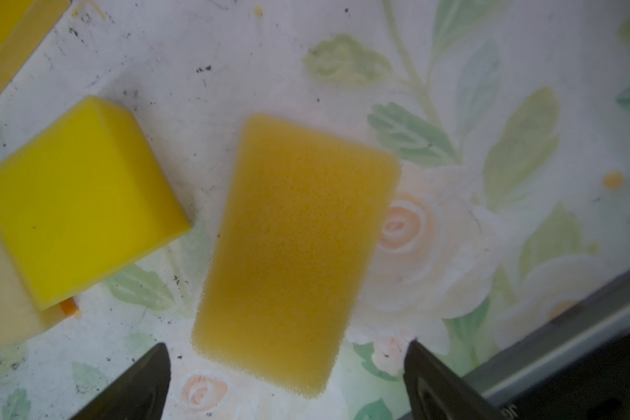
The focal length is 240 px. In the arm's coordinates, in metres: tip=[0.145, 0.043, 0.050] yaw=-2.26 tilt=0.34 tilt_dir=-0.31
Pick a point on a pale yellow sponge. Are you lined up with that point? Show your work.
Pale yellow sponge: at (310, 192)
Going straight down, the gripper lands at: (288, 328)
Gap right in the image ≈ 0.010 m
Gap up in the image ≈ 0.059 m
Image right, in the arm's axes = (cos(yaw), sin(yaw)) = (cos(-2.26), sin(-2.26)) = (-0.636, -0.772)
Image up, in the arm's axes = (-sin(yaw), cos(yaw)) = (0.772, -0.636)
Move = gap right × image right + gap up × image up = 0.010 × (-0.636, -0.772) + 0.059 × (0.772, -0.636) = (0.039, -0.045) m
Goal = tip + move = (0.145, 0.043) + (0.039, -0.045) = (0.184, -0.002) m
Length of the move = √(0.039² + (-0.045)²) = 0.060 m
Lined up (within 0.02 m)? 0.060 ≥ 0.02, so no
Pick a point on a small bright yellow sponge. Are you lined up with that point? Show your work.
Small bright yellow sponge: at (80, 207)
Going straight down, the gripper lands at: (288, 328)
Gap right in the image ≈ -0.102 m
Gap up in the image ≈ 0.052 m
Image right, in the arm's axes = (cos(yaw), sin(yaw)) = (cos(-2.26), sin(-2.26)) = (-0.636, -0.772)
Image up, in the arm's axes = (-sin(yaw), cos(yaw)) = (0.772, -0.636)
Move = gap right × image right + gap up × image up = -0.102 × (-0.636, -0.772) + 0.052 × (0.772, -0.636) = (0.105, 0.046) m
Goal = tip + move = (0.145, 0.043) + (0.105, 0.046) = (0.250, 0.089) m
Length of the move = √(0.105² + 0.046²) = 0.115 m
Lined up (within 0.02 m)? 0.115 ≥ 0.02, so no
